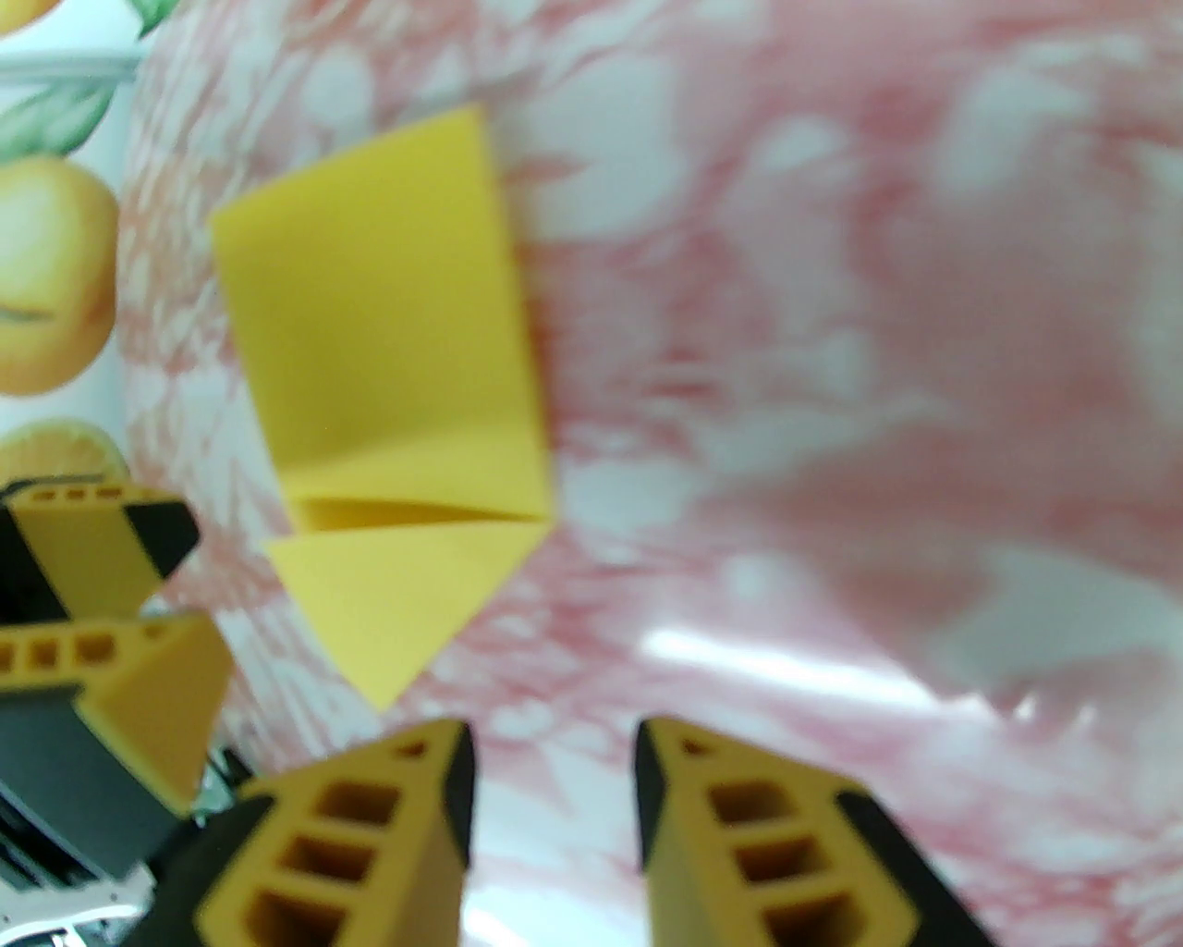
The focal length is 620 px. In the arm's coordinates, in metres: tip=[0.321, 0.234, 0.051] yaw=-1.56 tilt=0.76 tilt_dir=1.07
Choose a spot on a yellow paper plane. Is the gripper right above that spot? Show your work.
Yellow paper plane: pixel (367, 271)
Spot straight below the gripper: (713, 648)
Error right in the image ≈ -0.092 m
Error up in the image ≈ 0.088 m
Image right, in the arm's axes = (cos(yaw), sin(yaw)) = (cos(-1.56), sin(-1.56)) = (0.011, -1.000)
Image up, in the arm's axes = (-sin(yaw), cos(yaw)) = (1.000, 0.011)
Move = error right × image right + error up × image up = -0.092 × (0.011, -1.000) + 0.088 × (1.000, 0.011) = (0.087, 0.093) m
New position = tip + move = (0.321, 0.234) + (0.087, 0.093) = (0.408, 0.327) m
Distance to move = √(0.087² + 0.093²) = 0.127 m
Lined up (within 0.02 m)? 0.127 ≥ 0.02, so no
